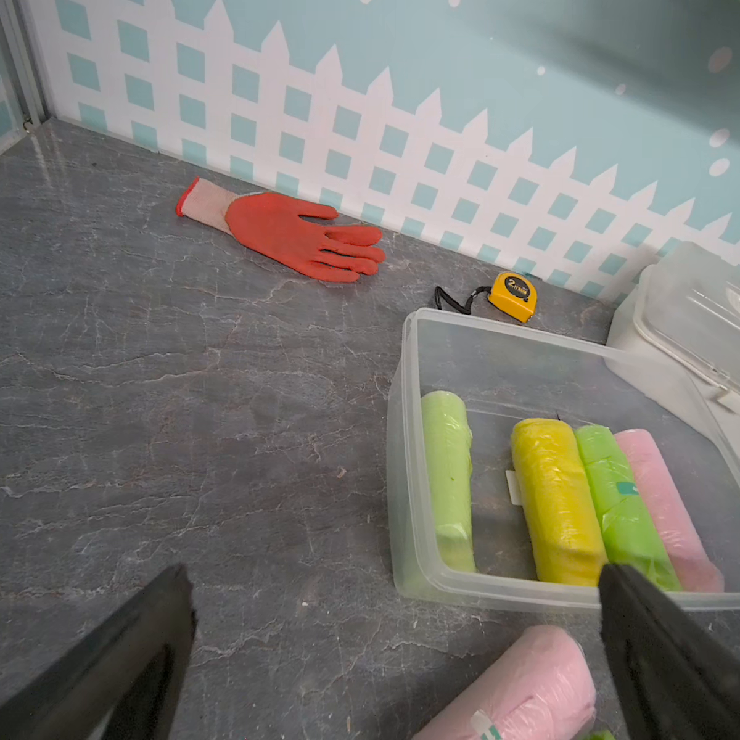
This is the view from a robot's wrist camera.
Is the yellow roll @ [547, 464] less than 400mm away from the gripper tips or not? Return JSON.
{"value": true}

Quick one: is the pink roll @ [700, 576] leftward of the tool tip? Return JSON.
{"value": false}

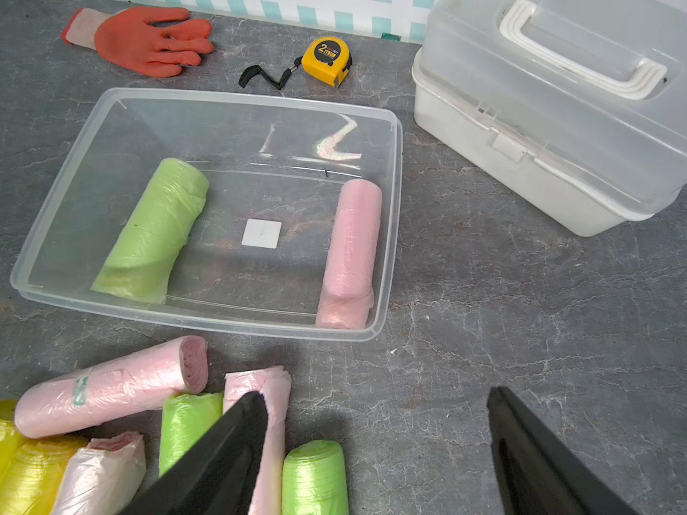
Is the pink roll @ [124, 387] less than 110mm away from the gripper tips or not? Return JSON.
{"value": false}

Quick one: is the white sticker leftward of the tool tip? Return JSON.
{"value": true}

